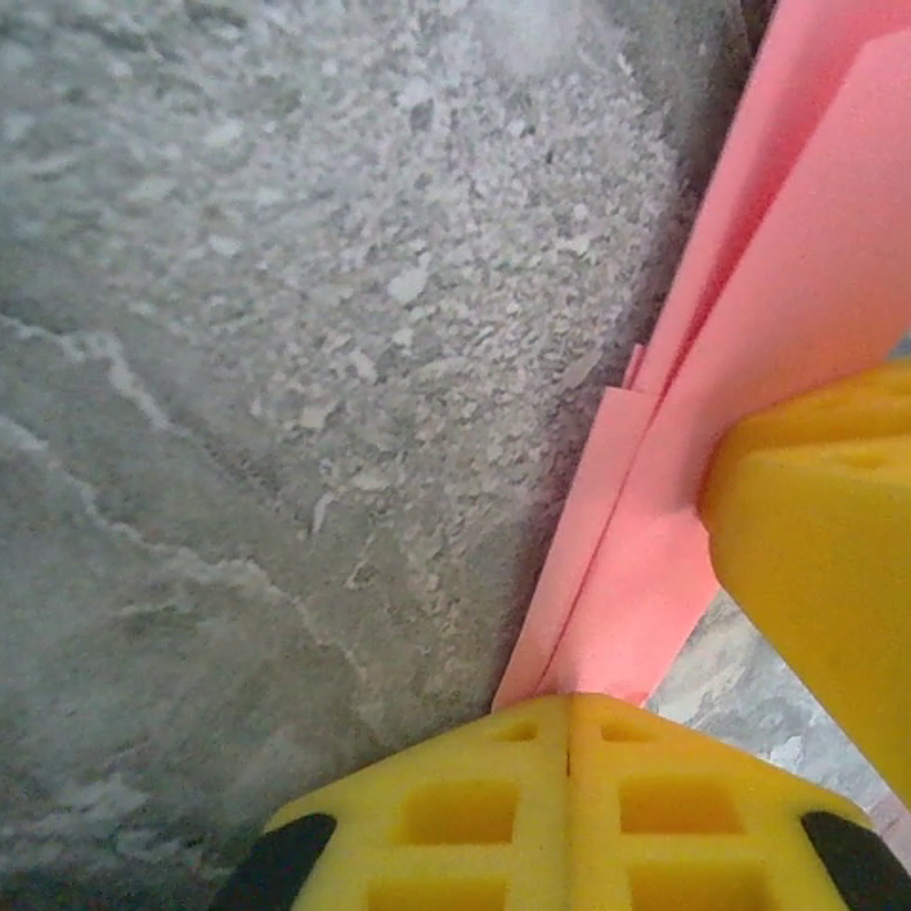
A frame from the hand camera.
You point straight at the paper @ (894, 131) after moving 3.7 centimeters right and 6.9 centimeters up.
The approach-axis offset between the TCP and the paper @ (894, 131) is 2.2 centimeters.
